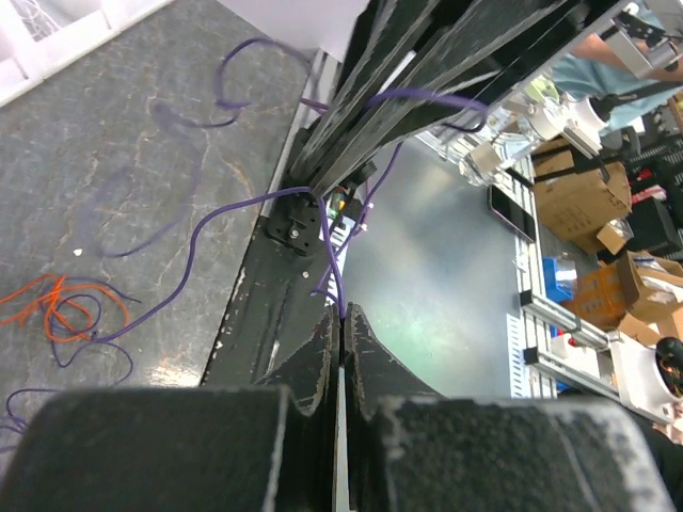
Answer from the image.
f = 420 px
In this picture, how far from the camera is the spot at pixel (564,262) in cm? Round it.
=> 251
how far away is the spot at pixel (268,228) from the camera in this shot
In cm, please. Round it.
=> 51
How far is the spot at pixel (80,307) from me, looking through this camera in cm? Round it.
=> 37
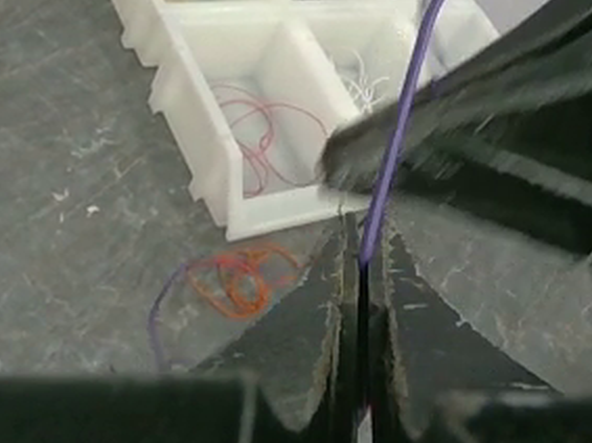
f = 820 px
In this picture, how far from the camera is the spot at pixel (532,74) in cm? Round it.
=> 20
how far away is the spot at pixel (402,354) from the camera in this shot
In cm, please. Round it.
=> 9
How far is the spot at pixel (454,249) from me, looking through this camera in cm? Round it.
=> 74
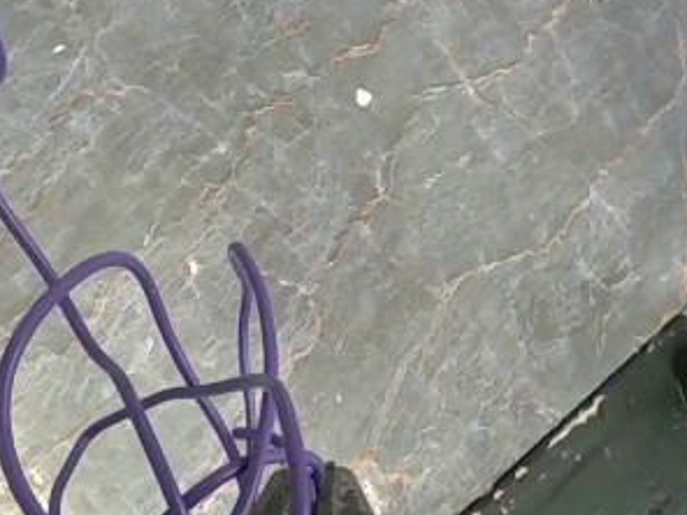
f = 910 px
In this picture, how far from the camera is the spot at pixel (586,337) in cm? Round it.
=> 39
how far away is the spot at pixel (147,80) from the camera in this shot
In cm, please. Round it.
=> 28
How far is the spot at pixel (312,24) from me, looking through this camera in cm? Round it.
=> 33
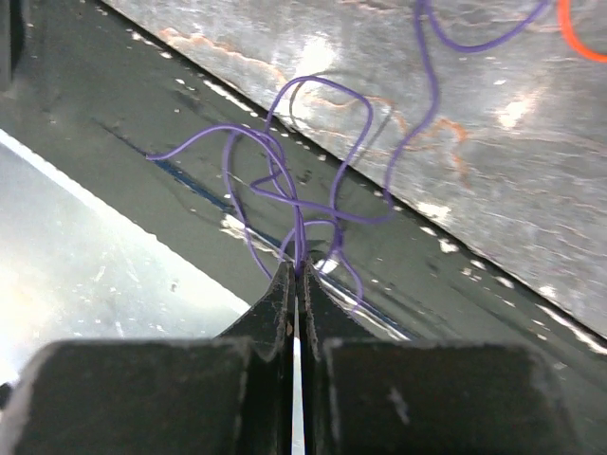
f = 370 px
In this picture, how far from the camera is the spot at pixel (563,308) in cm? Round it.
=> 17
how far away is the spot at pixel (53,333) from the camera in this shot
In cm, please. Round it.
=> 36
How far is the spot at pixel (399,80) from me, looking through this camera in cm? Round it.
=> 15
